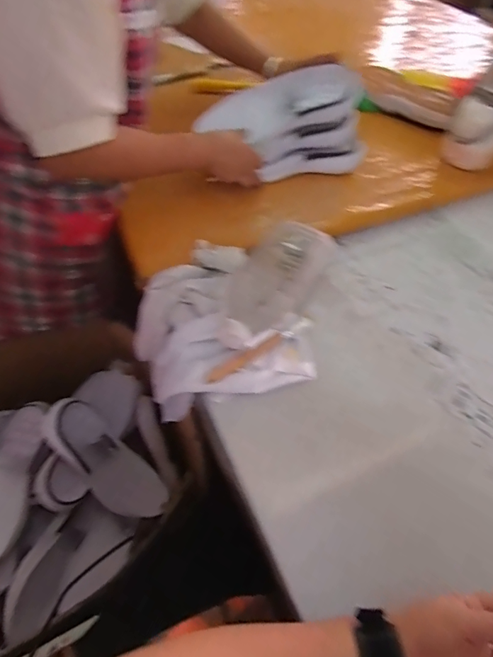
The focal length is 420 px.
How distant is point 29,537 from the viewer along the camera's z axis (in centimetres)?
80.3

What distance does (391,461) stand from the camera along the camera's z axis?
485mm

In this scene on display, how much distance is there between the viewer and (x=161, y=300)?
57.2 cm

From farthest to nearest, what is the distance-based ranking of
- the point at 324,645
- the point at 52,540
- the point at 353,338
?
the point at 52,540
the point at 353,338
the point at 324,645

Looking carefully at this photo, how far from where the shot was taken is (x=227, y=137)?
0.63 m

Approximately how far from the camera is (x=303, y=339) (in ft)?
1.81

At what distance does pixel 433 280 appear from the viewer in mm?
698

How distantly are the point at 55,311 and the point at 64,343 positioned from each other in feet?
0.68

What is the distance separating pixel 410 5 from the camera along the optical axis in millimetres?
1407

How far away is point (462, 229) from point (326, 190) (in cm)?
27.9

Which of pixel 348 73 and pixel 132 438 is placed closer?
pixel 348 73

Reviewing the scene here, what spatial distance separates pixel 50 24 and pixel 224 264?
0.34 meters

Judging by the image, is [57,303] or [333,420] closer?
[333,420]

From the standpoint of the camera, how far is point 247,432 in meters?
0.49

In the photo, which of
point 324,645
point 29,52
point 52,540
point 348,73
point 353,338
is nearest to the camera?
point 324,645

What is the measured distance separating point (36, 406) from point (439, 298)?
797 mm

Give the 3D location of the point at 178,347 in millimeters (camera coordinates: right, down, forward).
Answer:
(-89, 23, 545)

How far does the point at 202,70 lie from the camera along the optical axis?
0.98 m

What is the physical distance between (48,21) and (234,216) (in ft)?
1.11

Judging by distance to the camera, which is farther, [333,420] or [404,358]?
[404,358]

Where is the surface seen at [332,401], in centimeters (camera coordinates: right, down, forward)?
(10.8, 9.0, 52.7)

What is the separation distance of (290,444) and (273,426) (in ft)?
0.09

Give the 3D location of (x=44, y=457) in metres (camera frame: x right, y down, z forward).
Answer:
(-0.392, 0.249, 0.822)
